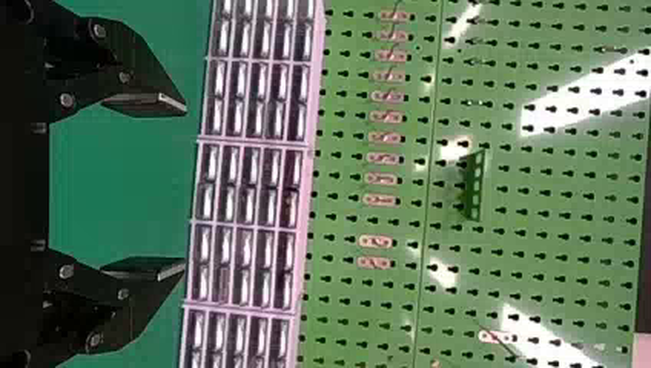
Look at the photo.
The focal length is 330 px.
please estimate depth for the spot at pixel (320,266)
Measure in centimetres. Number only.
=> 79.6
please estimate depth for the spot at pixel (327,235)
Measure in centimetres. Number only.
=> 79.8
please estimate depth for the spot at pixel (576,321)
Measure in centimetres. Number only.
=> 75.8
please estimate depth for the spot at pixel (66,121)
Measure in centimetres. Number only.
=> 34.7
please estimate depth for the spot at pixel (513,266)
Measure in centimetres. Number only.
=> 76.7
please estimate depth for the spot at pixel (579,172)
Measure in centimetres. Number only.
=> 76.5
